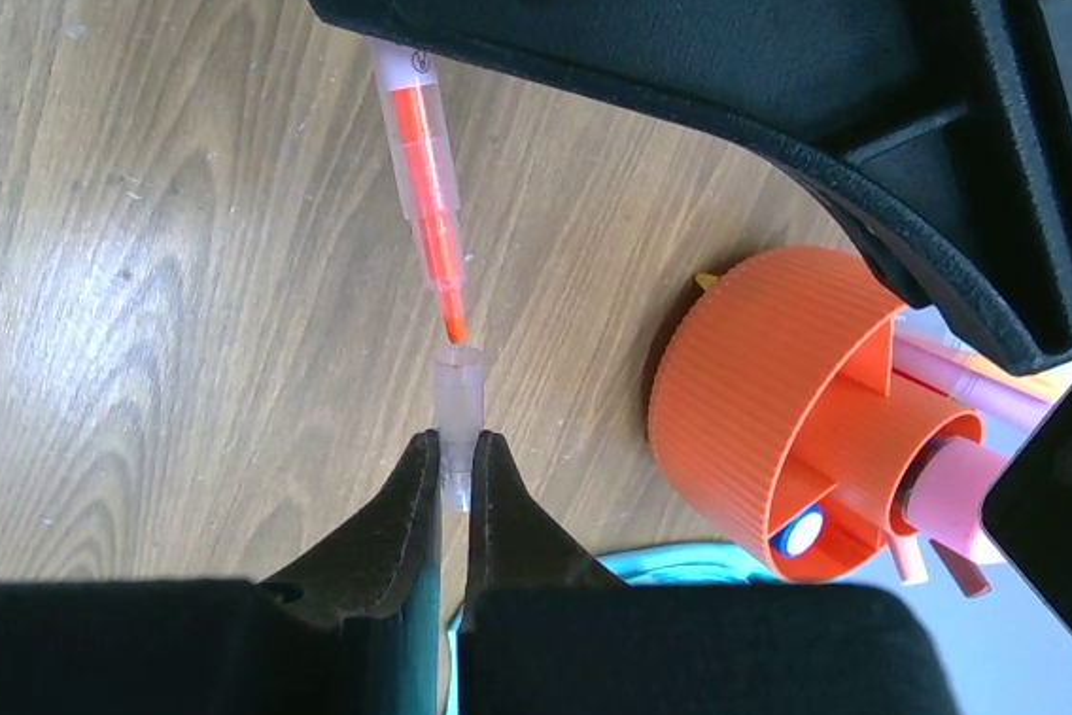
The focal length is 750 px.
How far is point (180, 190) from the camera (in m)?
0.231
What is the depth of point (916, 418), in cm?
29.7
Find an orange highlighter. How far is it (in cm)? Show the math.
Pixel: (420, 150)
Endpoints: (399, 194), (456, 183)
Span in the image = √((456 − 399)² + (194 − 183)²) = 58 px
Real span ≈ 1.0 cm
Distance from the camera = focal length × real span ÷ span in the image = 750 × 1.0 ÷ 58 = 12.9 cm
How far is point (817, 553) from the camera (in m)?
0.369
